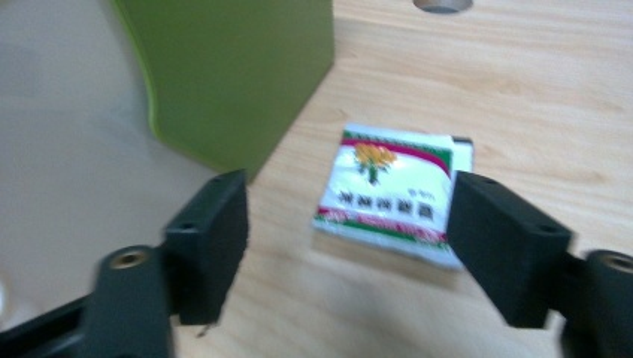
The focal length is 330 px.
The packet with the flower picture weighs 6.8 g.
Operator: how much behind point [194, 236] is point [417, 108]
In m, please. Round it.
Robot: 0.14m
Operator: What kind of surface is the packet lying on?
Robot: It is lying on a light surface with a wood grain.
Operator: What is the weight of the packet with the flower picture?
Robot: 6.8 g
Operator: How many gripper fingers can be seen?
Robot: Two
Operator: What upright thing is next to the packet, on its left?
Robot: A green panel stands to the left of the packet.
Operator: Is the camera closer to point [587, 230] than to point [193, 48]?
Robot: nope
